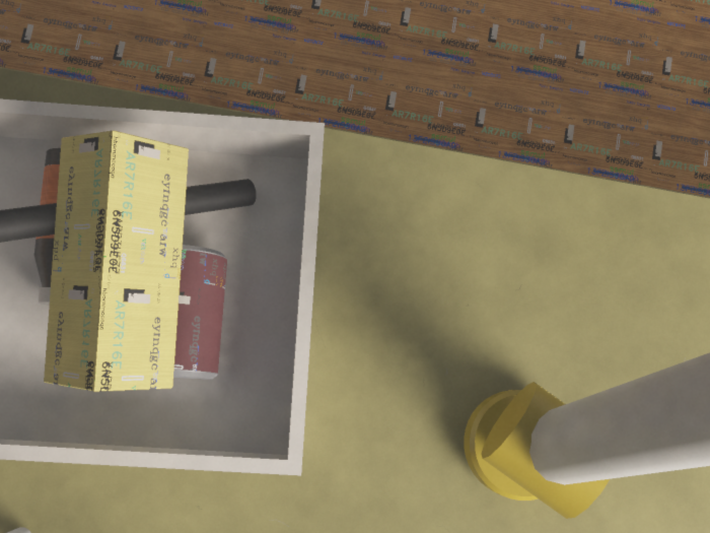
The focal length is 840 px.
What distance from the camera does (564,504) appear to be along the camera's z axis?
0.640 meters

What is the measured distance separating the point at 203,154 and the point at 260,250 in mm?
107

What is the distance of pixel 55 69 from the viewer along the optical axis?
5.624 feet

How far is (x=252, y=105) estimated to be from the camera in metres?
1.726

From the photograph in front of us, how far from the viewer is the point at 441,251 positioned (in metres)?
0.802

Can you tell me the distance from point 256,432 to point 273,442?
18 millimetres

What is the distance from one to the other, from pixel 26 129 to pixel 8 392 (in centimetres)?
23.7

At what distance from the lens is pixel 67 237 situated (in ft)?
2.149

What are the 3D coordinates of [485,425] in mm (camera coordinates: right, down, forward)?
(115, 140, 743)

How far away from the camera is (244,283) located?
783mm

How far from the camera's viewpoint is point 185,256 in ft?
2.330

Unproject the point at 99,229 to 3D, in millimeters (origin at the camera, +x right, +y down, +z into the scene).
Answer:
(-190, -27, 629)

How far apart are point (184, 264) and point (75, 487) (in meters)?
0.227

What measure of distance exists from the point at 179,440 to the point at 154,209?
0.731 feet

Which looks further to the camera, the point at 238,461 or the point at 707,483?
the point at 707,483

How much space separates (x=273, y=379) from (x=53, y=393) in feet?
0.646

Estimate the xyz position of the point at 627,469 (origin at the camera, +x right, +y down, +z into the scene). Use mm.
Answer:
(166, 124, 513)

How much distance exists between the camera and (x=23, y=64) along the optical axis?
1712mm

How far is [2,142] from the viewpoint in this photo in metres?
0.792
